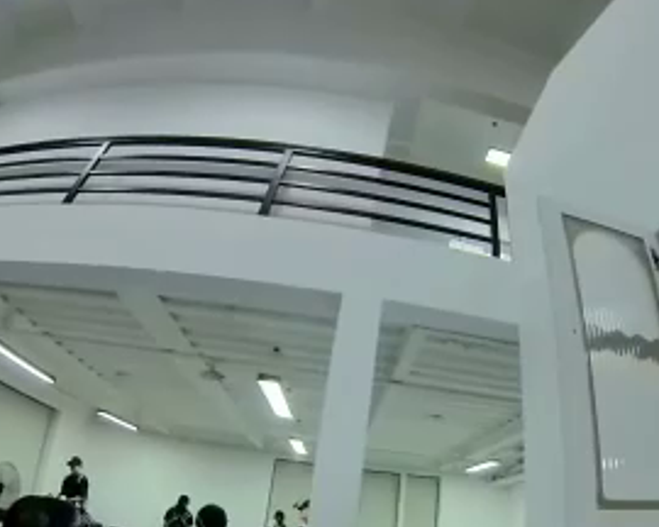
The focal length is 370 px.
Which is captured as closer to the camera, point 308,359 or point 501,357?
point 501,357

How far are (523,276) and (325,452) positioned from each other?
1402 mm

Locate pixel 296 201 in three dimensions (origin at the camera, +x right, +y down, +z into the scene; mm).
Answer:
(-215, -406, 2519)

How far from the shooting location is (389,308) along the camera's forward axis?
1.894 m

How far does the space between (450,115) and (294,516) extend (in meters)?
5.717

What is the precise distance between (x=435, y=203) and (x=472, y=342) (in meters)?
1.011

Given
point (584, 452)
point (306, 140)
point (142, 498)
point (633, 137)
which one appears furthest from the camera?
point (142, 498)

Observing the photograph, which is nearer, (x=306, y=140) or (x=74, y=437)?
(x=306, y=140)

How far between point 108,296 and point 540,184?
298.5cm

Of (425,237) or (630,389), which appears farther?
(425,237)

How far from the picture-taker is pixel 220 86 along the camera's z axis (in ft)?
12.183

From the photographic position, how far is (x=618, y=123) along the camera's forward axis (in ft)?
3.954

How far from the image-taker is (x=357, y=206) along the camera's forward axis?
8.347 feet

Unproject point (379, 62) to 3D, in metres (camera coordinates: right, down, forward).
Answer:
(0.398, -1.869, 3.408)

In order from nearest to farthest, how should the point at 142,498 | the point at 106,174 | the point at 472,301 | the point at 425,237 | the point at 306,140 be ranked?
the point at 472,301 < the point at 425,237 < the point at 106,174 < the point at 306,140 < the point at 142,498

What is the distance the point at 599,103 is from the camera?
138.2cm

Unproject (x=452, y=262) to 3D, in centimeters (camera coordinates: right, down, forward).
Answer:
(67.1, -2.7, 199.3)

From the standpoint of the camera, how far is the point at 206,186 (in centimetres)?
262.6

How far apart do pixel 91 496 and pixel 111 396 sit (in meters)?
2.180

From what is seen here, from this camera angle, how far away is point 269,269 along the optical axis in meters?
1.947

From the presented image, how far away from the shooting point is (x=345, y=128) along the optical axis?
3.374 m

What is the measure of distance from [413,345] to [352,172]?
130.5 centimetres

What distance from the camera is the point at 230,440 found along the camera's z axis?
5464 mm
